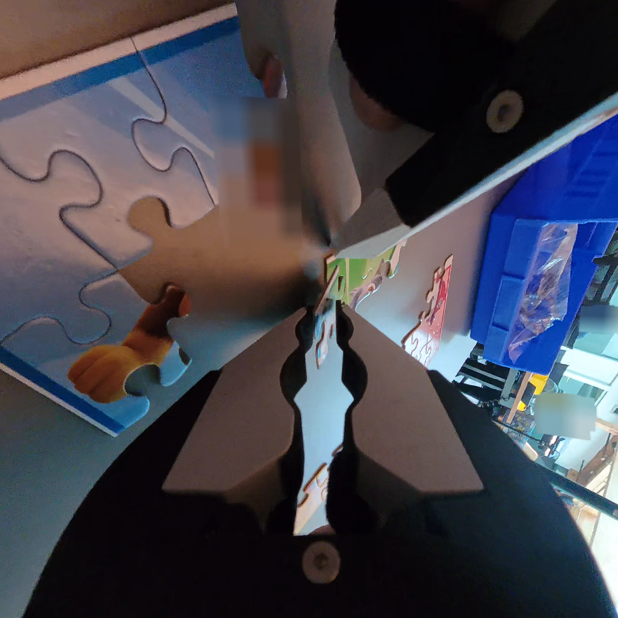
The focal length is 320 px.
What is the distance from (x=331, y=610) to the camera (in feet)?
0.132

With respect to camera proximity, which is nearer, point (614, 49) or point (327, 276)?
point (614, 49)

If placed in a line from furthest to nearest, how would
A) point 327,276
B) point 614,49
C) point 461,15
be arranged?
point 327,276 > point 461,15 > point 614,49

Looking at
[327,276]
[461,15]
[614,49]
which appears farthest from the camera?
[327,276]

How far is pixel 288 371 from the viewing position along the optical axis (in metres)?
0.096

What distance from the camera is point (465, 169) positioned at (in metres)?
0.064

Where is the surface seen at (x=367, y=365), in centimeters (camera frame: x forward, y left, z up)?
(9.5, -1.8, -1.8)

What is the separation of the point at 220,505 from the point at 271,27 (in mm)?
126

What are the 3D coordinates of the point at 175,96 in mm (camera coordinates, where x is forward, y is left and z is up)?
(89, 33, 53)

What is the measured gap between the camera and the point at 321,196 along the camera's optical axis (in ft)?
0.456

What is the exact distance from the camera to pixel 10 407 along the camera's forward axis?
3.18 inches

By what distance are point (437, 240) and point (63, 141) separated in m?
0.228

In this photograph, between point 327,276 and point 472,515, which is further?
point 327,276

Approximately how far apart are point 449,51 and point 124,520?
0.348 ft

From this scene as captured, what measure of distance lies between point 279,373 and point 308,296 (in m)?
0.066

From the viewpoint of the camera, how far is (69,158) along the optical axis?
0.254 ft

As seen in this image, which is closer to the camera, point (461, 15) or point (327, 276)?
point (461, 15)

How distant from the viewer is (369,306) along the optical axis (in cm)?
19.9

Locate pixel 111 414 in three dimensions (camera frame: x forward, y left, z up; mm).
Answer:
(99, 60, -33)

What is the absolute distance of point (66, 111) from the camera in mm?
75

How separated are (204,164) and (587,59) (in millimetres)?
87

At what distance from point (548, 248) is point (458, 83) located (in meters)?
0.336

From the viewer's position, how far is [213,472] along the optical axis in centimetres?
6.4
